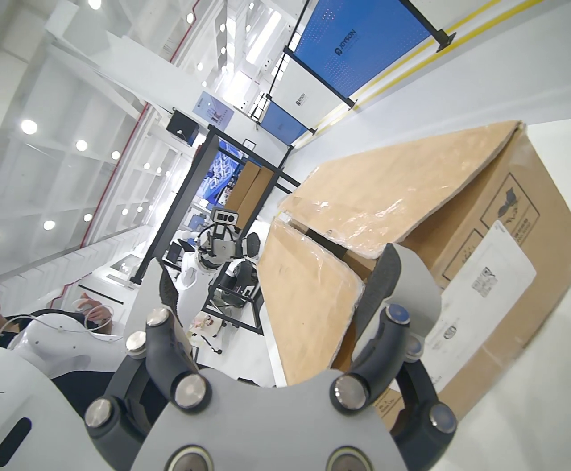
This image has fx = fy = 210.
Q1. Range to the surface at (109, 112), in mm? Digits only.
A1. 4308

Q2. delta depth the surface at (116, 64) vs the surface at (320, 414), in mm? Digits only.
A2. 3276

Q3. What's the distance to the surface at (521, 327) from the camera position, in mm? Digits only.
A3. 164

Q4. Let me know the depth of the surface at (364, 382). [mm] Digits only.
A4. 57

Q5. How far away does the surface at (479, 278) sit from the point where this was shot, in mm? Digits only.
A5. 142

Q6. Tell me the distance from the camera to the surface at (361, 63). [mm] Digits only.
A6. 2176

